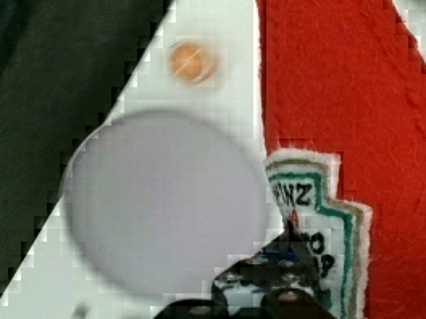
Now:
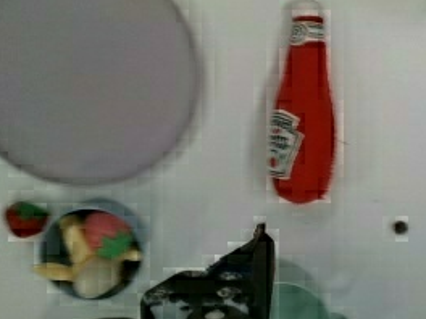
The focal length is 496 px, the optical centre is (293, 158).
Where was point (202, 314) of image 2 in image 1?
on the gripper
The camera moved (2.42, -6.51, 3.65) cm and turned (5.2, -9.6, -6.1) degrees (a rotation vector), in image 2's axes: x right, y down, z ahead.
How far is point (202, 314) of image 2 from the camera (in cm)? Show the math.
In image 1: it moves with the camera, so can't triangulate
Depth ≈ 10.1 cm
